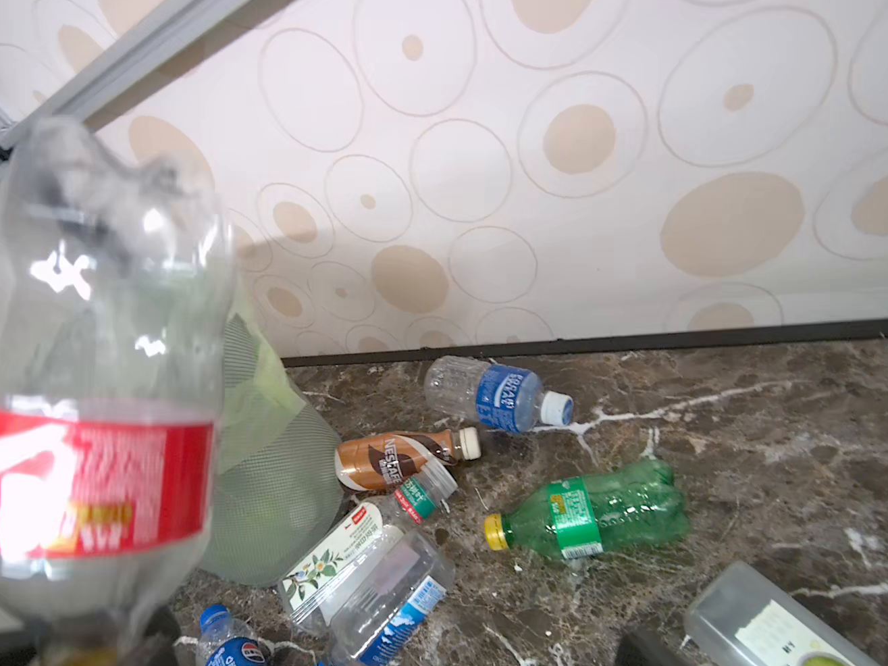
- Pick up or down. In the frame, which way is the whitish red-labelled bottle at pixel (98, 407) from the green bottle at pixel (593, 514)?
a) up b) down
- a)
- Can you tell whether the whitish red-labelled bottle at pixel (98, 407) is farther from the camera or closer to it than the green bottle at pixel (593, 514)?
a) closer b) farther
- a)
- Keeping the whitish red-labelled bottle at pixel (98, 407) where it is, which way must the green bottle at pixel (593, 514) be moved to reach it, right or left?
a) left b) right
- a)
